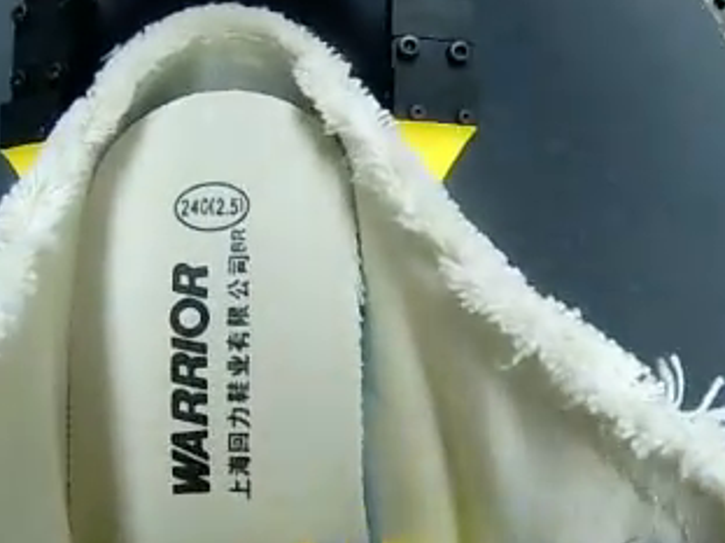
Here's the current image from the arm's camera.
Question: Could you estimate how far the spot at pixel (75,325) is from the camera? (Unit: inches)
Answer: It's 3.6 inches away.

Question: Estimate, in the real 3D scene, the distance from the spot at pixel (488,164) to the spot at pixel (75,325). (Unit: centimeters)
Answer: approx 12.2 centimeters

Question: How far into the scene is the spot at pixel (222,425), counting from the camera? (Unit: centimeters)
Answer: The spot at pixel (222,425) sits about 9.3 centimeters away.

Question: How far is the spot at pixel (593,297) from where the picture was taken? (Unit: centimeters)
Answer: About 14.2 centimeters from the camera.

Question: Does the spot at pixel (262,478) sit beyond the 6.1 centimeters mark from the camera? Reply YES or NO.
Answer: YES

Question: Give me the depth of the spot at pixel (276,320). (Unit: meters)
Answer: It's roughly 0.101 meters from the lens.

